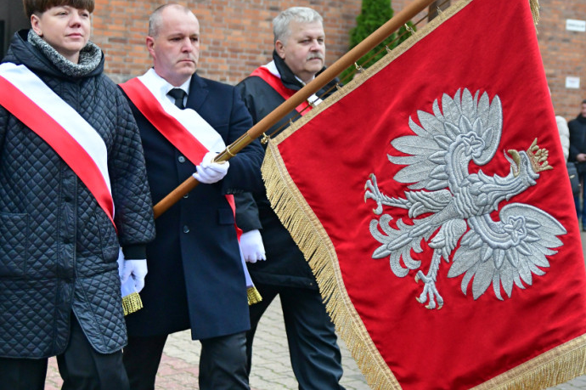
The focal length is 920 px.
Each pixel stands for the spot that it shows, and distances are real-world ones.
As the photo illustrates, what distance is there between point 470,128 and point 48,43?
5.07ft

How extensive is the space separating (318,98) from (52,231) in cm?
145

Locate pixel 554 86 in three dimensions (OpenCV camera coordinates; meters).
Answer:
(4.73, -1.97, 16.59)

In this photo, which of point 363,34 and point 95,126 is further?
point 363,34

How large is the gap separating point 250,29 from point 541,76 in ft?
33.1

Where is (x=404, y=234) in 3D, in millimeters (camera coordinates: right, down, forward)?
(428, 153, 3535)

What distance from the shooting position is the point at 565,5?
16.4 metres

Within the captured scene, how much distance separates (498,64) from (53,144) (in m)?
1.61

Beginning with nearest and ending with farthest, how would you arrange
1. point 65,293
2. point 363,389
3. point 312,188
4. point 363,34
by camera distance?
1. point 65,293
2. point 312,188
3. point 363,389
4. point 363,34

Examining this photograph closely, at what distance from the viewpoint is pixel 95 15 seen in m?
11.9

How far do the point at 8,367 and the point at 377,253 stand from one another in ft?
4.60

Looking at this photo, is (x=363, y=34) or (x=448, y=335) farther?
(x=363, y=34)

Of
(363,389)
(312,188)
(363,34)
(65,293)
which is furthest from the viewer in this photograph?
(363,34)

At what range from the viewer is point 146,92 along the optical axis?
3.80 meters

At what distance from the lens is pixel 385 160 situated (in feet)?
11.7

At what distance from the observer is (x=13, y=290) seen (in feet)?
10.2

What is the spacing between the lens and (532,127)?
3.30 meters

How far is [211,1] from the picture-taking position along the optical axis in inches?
503

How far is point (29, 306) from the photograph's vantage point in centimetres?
310

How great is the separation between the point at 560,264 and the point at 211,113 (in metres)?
1.56

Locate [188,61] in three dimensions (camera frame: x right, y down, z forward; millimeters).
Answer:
(-434, -552, 3809)

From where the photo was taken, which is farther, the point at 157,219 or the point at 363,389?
the point at 363,389

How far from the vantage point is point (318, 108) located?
12.3 feet
